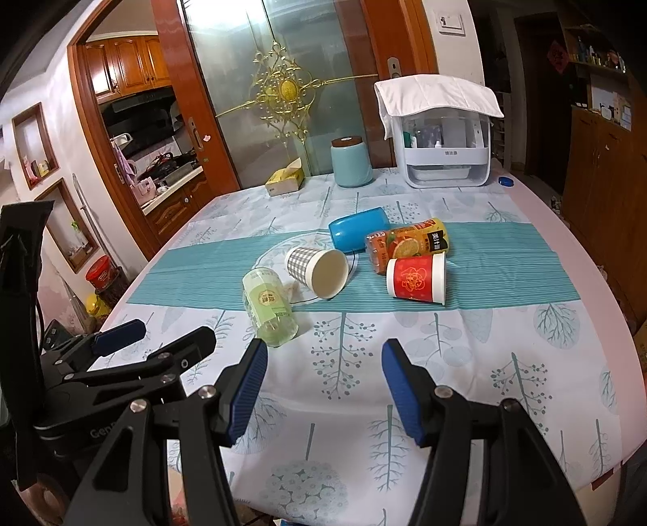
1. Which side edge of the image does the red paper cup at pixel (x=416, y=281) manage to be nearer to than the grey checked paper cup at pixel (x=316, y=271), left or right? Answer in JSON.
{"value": "right"}
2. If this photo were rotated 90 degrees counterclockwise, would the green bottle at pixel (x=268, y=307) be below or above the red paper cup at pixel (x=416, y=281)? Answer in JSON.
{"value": "below"}
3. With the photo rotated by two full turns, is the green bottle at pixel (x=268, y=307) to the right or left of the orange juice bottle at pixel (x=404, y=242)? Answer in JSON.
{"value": "left"}
